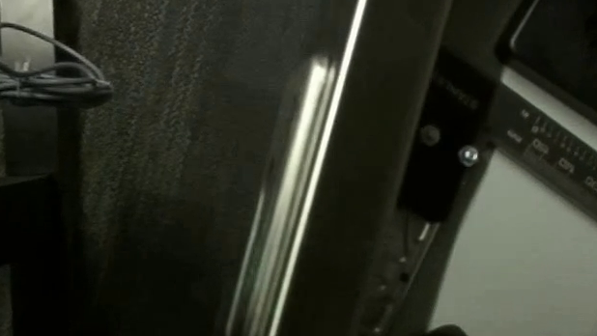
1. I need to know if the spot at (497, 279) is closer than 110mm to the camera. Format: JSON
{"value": false}
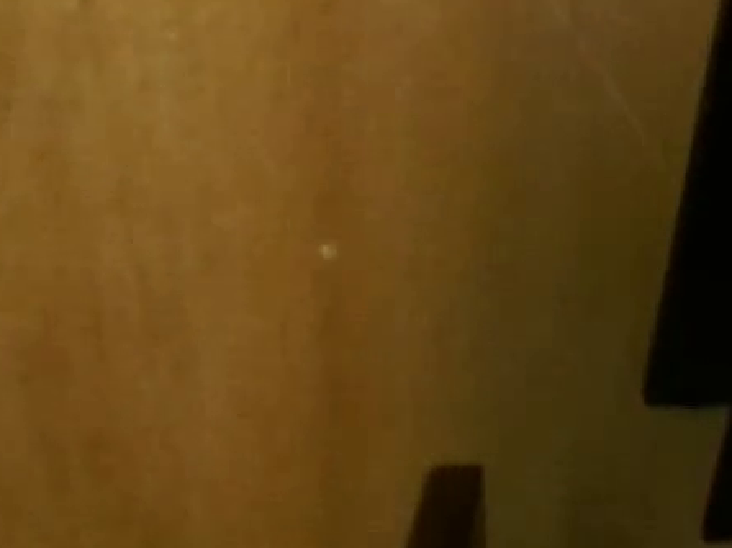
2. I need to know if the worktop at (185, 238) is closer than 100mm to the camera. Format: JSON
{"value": false}
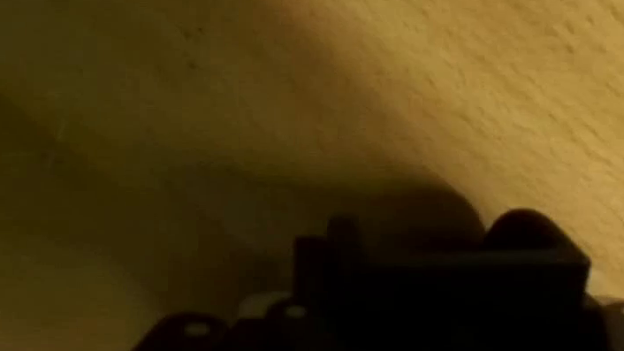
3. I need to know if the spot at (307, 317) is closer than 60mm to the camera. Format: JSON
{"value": false}
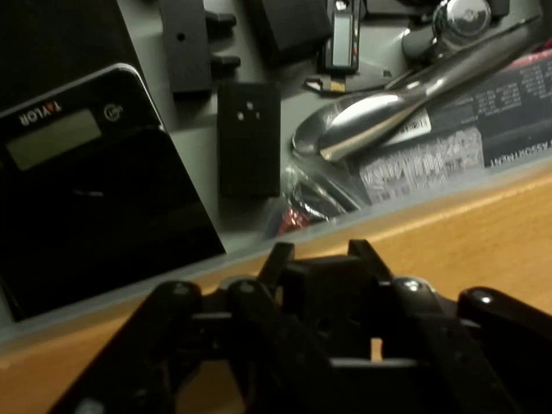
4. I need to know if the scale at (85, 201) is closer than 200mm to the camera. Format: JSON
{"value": false}
